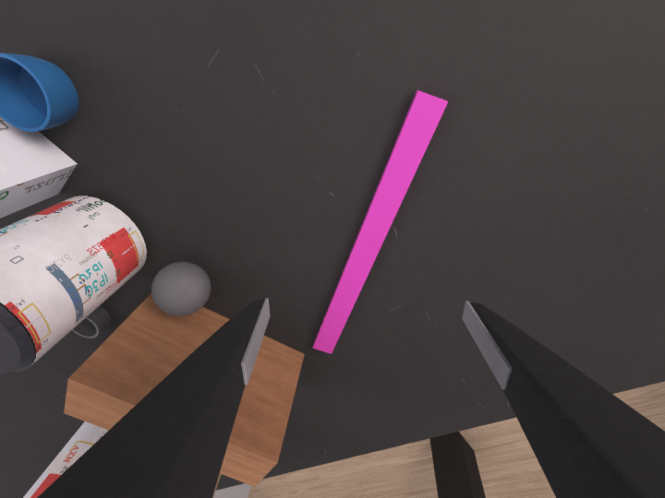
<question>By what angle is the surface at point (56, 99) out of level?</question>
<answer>88 deg</answer>
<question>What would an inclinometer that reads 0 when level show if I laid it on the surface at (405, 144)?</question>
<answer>0 deg</answer>
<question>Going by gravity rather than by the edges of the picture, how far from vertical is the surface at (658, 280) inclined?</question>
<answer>90 deg</answer>
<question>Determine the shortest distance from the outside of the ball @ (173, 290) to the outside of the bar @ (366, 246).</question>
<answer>0.096 m</answer>
